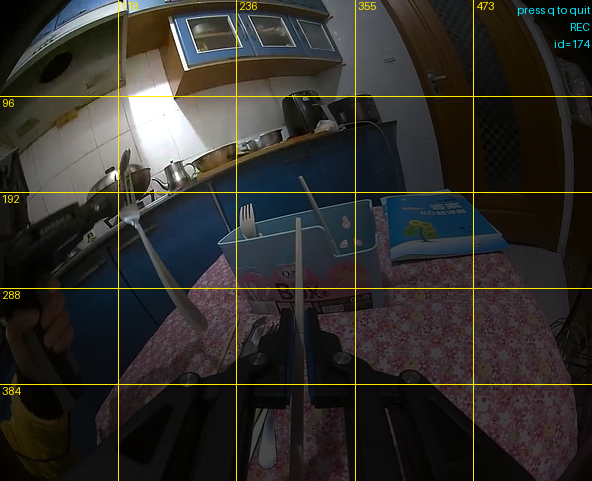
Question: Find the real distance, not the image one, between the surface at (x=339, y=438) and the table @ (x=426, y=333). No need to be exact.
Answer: 128 millimeters

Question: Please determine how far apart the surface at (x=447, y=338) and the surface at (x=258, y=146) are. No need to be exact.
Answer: 1132 millimeters

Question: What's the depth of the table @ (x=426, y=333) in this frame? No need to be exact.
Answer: 189 millimeters

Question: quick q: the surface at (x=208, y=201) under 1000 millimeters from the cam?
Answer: yes

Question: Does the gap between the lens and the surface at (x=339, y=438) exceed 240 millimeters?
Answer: no

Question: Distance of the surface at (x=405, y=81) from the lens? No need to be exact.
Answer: 950 millimeters

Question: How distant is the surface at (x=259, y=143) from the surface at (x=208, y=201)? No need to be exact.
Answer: 556 millimeters

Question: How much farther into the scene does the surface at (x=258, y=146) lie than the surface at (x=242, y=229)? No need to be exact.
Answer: 728 millimeters

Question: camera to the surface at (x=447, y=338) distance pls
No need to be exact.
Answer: 171 millimeters

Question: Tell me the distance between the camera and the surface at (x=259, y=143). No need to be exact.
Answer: 1034 millimeters

